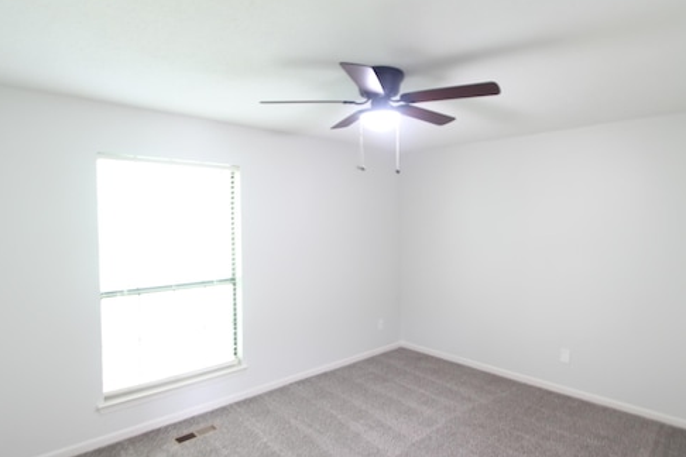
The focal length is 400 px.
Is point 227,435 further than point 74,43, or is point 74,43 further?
point 227,435

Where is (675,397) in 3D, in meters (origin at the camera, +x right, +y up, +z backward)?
(2.62, -1.33, -2.94)

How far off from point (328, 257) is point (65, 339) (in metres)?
2.32

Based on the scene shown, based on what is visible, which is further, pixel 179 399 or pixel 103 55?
pixel 179 399

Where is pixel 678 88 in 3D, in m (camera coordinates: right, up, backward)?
(2.10, 0.88, -2.39)

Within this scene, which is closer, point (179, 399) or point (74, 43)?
point (74, 43)

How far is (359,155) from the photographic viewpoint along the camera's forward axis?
4.52 meters

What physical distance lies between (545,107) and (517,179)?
1129 millimetres

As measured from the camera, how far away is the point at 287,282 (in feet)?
12.9

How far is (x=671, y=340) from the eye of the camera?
9.75ft

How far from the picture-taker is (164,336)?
332cm

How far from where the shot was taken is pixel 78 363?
9.35 feet

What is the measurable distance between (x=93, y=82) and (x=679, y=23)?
3.06 m

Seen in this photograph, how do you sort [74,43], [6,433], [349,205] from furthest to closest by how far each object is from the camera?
1. [349,205]
2. [6,433]
3. [74,43]

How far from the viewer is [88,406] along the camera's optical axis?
2.87 m

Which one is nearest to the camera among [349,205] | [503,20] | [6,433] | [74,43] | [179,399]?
[503,20]

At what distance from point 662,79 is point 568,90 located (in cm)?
50

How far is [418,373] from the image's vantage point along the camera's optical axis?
413cm

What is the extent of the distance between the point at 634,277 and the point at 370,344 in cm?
279

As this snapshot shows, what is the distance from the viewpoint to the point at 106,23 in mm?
1766

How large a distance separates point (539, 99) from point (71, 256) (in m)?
3.39

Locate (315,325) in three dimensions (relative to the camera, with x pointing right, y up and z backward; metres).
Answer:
(-0.28, -1.02, -4.17)

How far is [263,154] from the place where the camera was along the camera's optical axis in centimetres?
374
